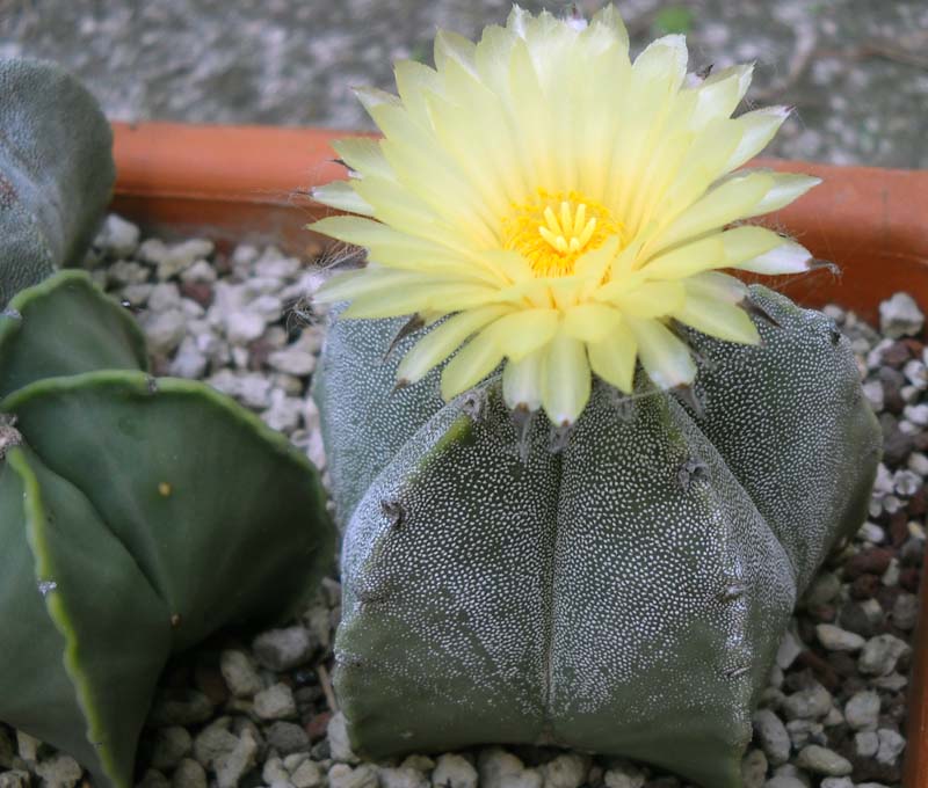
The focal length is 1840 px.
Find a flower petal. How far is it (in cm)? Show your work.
Position in the image: (444, 341)
Endpoints: (397, 376), (505, 306)
Span in the image = √((505 - 397)² + (376 - 306)²) = 129 px
Actual span ≈ 1.7 cm
Distance from the camera = focal length · actual span / span in the image = 1840 · 1.7 / 129 = 24.2 cm
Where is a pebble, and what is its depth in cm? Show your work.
Position in the image: (283, 648)
Endpoints: (252, 650), (312, 643)
Span in the image = √((312 - 252)² + (650 - 643)²) = 60 px
Actual span ≈ 1.1 cm
Distance from the camera = focal length · actual span / span in the image = 1840 · 1.1 / 60 = 33.7 cm
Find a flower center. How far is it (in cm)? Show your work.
Position in the image: (557, 231)
Endpoints: (504, 240), (618, 221)
Span in the image = √((618 - 504)² + (240 - 221)²) = 116 px
Actual span ≈ 1.6 cm
Distance from the camera = focal length · actual span / span in the image = 1840 · 1.6 / 116 = 25.4 cm
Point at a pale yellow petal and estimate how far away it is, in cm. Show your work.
Position in the image: (420, 299)
Endpoints: (342, 313), (495, 291)
Span in the image = √((495 - 342)² + (313 - 291)²) = 155 px
Actual span ≈ 2.0 cm
Distance from the camera = focal length · actual span / span in the image = 1840 · 2.0 / 155 = 23.7 cm
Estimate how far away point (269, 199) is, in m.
0.399
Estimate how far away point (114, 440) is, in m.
0.294
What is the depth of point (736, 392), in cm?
28.0
